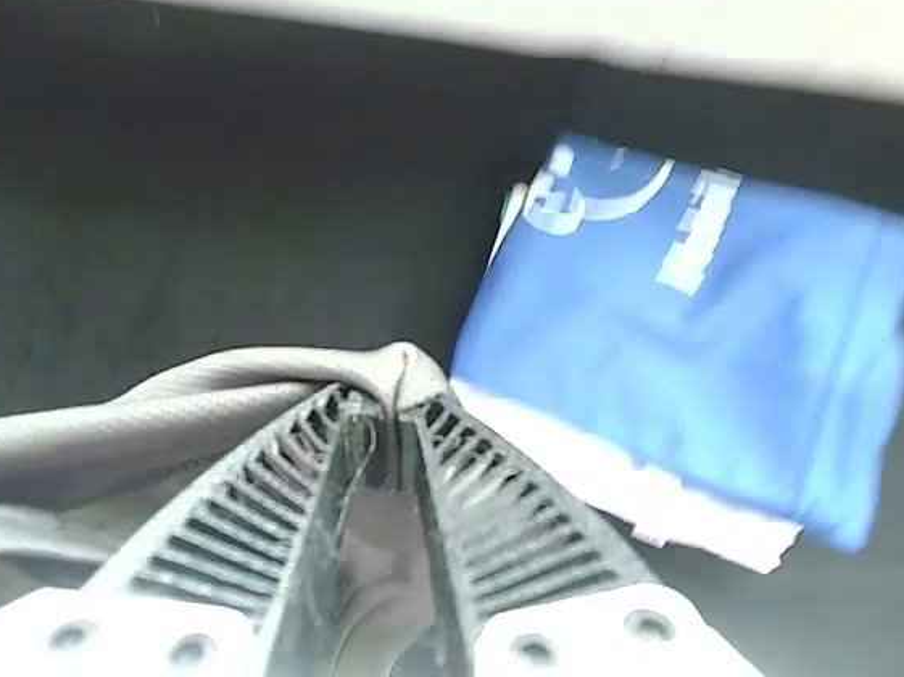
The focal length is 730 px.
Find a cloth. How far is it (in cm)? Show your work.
Position in the image: (695, 318)
Edges: (477, 295), (901, 396)
Span in the image = sqrt((901 - 477)^2 + (396 - 295)^2) = 436 px
Physical span ≈ 20.1 cm
Depth = focal length * physical span / span in the image = 730 * 20.1 / 436 = 33.7 cm
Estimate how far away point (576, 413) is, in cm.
33.8
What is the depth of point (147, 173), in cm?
44.5
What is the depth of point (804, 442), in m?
0.333
